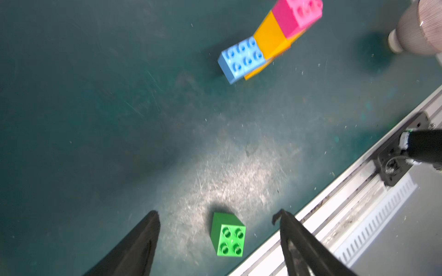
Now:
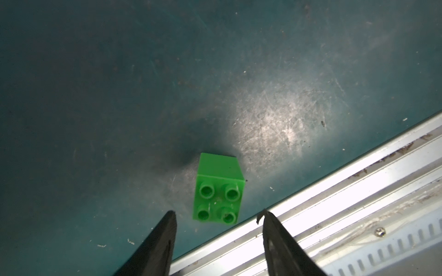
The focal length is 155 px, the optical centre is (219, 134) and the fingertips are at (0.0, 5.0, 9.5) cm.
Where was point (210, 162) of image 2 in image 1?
[223, 216]
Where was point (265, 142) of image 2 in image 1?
[250, 203]
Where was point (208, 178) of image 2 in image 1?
[226, 225]
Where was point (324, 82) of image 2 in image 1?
[275, 169]
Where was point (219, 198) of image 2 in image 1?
[234, 237]
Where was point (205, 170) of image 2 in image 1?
[223, 221]
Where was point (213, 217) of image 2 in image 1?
[231, 251]
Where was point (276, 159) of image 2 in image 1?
[256, 215]
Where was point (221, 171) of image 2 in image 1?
[232, 221]
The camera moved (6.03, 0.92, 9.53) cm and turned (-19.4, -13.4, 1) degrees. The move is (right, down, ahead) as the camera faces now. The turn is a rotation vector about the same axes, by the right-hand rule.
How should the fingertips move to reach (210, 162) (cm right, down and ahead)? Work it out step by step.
Match in image 1: (223, 216)
Lens distortion: small
With the camera's turn undone = (223, 216) rotated by (19.4, 13.4, -1) degrees = (259, 158)
Disparity in x = 259 - 210 = 49 px
Pixels from centre = 259 - 219 = 40 px
Depth = (focal length * move right - pixels from centre * move ahead) / disparity = (155 * 6.03 - 40 * 9.53) / 49 = (934.65 - 381.2) / 49 = 553.45 / 49 = 11.3 cm
Right of the camera ~ -0.6 cm
Down from the camera ~ 1.9 cm
Offset = (right, down, depth) - fingertips = (-0.6, 1.9, 11.3) - (0.0, 5.0, 9.5) = (-0.6, -3.1, 1.8) cm
Between the fingers? no
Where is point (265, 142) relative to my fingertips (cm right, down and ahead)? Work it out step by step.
Match in image 1: (250, 203)
Lens distortion: small
With the camera's turn undone = (250, 203) rotated by (19.4, 13.4, -1) degrees = (287, 148)
Disparity in x = 287 - 265 = 22 px
Pixels from centre = 287 - 219 = 68 px
Depth = (focal length * move right - pixels from centre * move ahead) / disparity = (155 * 6.03 - 68 * 9.53) / 22 = (934.65 - 648.04) / 22 = 286.61 / 22 = 13.0 cm
Right of the camera = (x - centre x) * depth / focal length = (265 - 219) * 13.0 / 155 = 3.9 cm
Down from the camera = (y - centre y) * depth / focal length = (142 - 134) * 13.0 / 155 = 0.7 cm
Offset = (right, down, depth) - fingertips = (3.9, 0.7, 13.0) - (0.0, 5.0, 9.5) = (3.9, -4.3, 3.5) cm
Between the fingers? no
